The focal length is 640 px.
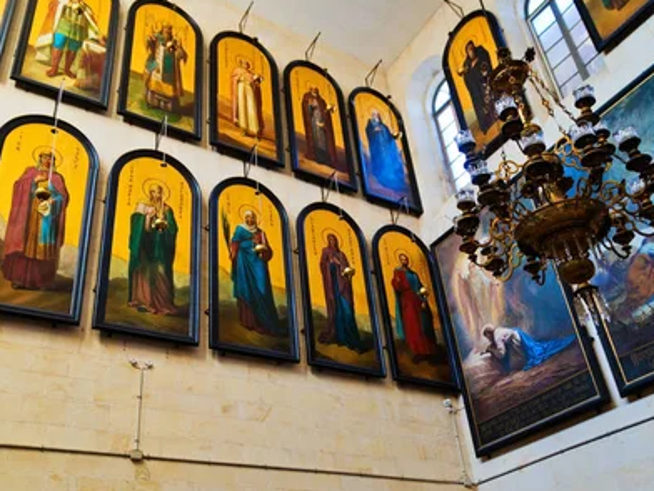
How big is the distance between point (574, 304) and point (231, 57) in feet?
19.6

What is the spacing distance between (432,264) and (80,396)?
5.28m

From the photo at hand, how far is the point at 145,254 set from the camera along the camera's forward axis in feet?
22.3

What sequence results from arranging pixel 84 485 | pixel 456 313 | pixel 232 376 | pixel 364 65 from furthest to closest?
pixel 364 65 → pixel 456 313 → pixel 232 376 → pixel 84 485

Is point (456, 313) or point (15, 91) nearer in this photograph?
point (15, 91)

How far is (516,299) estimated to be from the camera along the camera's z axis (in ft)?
25.3

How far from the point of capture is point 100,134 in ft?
24.8

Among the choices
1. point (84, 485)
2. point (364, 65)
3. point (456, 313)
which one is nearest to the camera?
point (84, 485)

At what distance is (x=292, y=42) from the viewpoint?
1094 cm

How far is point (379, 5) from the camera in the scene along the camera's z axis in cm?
1091

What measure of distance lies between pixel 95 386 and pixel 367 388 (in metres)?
3.17

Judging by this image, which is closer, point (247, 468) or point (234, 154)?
point (247, 468)

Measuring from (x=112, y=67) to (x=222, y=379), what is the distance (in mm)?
4421

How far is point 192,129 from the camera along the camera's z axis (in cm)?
838

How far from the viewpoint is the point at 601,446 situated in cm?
634

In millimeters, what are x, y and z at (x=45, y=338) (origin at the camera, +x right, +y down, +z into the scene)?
(-2618, 862, 5835)

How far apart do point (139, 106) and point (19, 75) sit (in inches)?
56.0

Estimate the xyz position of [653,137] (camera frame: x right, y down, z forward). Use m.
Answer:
(3.21, -1.06, 6.51)

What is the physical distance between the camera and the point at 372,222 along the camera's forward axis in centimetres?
939

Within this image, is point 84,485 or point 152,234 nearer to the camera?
point 84,485

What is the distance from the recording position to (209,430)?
20.4ft

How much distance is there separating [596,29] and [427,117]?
3.79 metres

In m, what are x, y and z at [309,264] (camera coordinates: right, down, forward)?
(-0.23, 0.24, 8.09)
